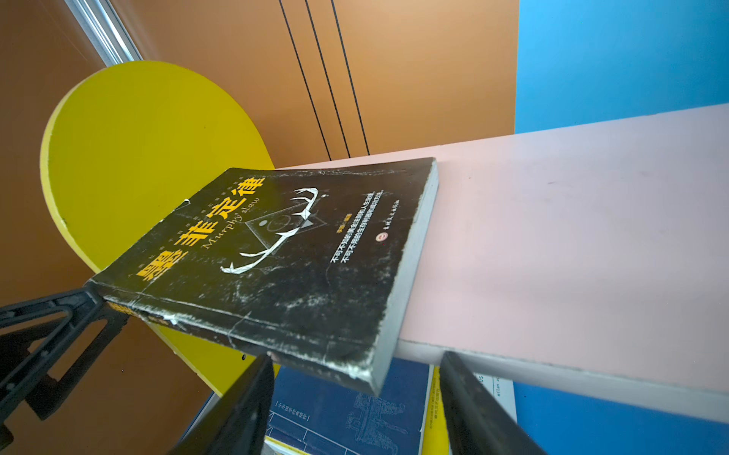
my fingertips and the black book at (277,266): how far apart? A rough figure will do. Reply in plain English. Distance from the claw tips to the black book at (277,266) is estimated at 6 cm.
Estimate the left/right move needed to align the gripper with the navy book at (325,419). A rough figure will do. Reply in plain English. For the fingers to line up with the navy book at (325,419), the hand should shift 3 cm left.
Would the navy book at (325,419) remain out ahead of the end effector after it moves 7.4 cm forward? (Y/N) Y
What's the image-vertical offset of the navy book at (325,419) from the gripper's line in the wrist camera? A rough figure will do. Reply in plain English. In the tool frame, the up-or-down offset from the tool line to the navy book at (325,419) is 22 cm down.
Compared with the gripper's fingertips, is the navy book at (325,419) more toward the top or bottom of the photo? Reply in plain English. The navy book at (325,419) is nearer the bottom of the photo than the gripper's fingertips.
